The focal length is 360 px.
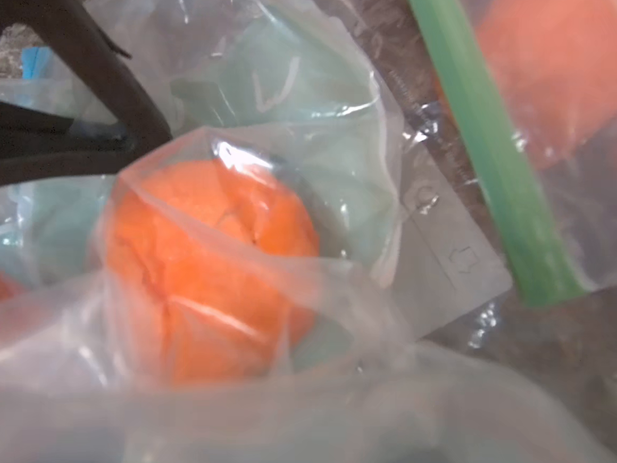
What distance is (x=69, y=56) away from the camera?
72mm

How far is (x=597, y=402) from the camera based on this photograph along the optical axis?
0.491 feet

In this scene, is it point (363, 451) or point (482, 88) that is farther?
point (363, 451)

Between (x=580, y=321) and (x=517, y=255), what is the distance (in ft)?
0.264

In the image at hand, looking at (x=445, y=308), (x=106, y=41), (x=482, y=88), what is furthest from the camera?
(x=445, y=308)

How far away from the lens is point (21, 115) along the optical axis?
0.089m

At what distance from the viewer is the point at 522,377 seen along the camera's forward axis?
0.484 feet

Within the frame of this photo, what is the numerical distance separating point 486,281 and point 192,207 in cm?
11.6

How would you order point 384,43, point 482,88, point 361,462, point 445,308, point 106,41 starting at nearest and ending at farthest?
point 106,41
point 482,88
point 361,462
point 445,308
point 384,43

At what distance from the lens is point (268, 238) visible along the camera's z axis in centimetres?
10.7

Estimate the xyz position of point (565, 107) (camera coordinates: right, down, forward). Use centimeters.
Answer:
(6.4, -3.0, 10.2)

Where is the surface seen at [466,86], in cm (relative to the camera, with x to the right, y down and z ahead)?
(4.1, -3.7, 10.3)

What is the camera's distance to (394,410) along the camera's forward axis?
0.137 meters

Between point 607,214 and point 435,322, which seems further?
point 435,322

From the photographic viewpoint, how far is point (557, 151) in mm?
101

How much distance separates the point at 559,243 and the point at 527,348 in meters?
0.068

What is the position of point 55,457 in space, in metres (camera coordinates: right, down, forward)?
(-0.081, 0.068, 0.107)

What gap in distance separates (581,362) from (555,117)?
0.093 m

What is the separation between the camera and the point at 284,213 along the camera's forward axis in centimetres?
11.1

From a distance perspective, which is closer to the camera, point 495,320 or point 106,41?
point 106,41

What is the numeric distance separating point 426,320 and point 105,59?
0.135 m

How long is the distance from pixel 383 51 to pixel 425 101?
0.101ft

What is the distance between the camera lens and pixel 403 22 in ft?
0.598
